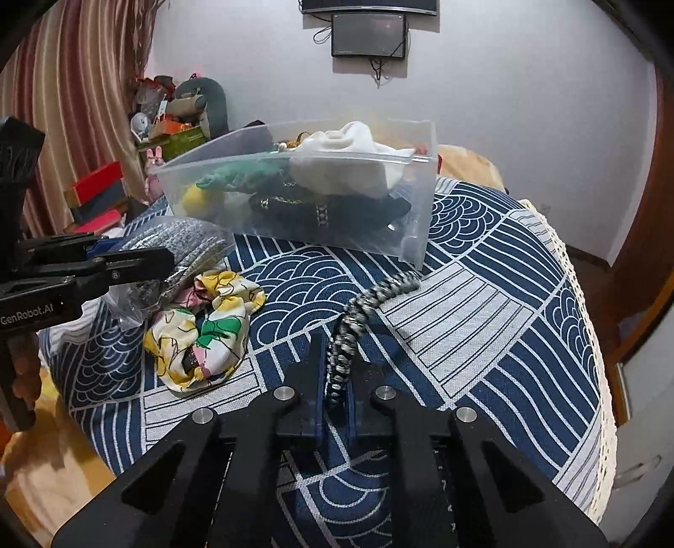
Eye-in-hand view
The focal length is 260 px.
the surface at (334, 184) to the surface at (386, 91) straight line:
143.0 cm
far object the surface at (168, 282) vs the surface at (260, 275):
the surface at (260, 275)
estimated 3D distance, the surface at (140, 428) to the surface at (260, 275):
13.0 cm
